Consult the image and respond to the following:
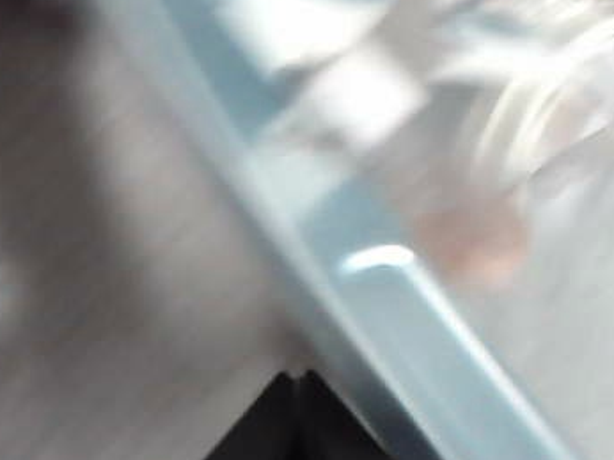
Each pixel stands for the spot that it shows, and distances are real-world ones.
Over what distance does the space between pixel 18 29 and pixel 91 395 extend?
0.258 feet

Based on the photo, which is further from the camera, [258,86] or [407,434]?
[258,86]

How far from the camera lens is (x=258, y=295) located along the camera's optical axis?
21.3 cm

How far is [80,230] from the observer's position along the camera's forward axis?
0.563 ft

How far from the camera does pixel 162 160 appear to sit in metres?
0.197

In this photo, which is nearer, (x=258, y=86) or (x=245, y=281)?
(x=258, y=86)

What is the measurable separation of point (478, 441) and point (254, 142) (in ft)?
0.210

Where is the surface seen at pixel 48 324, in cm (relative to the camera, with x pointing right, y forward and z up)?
(-5.1, 15.9, -1.9)

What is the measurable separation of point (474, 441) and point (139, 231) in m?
0.096

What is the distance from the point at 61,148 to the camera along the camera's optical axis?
0.566 feet

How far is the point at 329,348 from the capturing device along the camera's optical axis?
4.76 inches

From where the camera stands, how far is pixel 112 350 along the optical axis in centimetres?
17.1

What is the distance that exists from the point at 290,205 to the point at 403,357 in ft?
0.112

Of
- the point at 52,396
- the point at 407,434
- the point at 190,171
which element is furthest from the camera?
the point at 190,171

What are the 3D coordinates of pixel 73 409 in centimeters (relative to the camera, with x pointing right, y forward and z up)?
(-4.6, 16.0, -3.5)

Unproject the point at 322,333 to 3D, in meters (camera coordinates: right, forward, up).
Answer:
(0.002, 0.122, -0.016)

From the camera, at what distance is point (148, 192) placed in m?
0.190

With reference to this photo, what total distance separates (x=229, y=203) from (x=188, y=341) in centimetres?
5.9

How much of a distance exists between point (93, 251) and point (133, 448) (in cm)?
4.2

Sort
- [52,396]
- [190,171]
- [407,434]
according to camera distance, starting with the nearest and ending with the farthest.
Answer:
[407,434], [52,396], [190,171]

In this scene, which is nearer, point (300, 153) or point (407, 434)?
point (407, 434)

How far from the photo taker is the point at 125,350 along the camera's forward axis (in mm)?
173

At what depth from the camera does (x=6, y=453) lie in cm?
14.6
